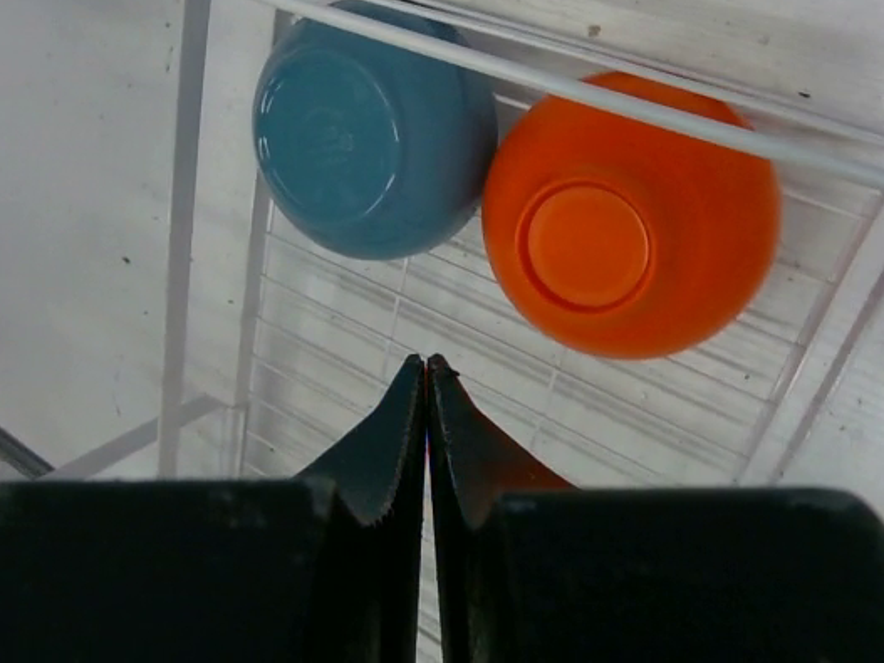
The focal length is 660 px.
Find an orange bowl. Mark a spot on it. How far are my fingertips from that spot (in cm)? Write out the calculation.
Where the fingertips would meet: at (428, 350), depth ≈ 14.9 cm
Orange bowl: at (631, 234), depth ≈ 20.3 cm
Ahead = object depth - fingertip depth = 20.3 - 14.9 = 5.4 cm
Right of the fingertips ≈ 6.2 cm
Down from the fingertips ≈ -2.9 cm
Straight-line distance = √(ahead² + right² + down²) = √(5.4² + 6.2² + (-2.9)²) = 8.7 cm
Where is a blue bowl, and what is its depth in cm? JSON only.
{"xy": [374, 133], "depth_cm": 25.3}
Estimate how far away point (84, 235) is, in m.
0.511
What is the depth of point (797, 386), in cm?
28.9
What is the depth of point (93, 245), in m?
0.508
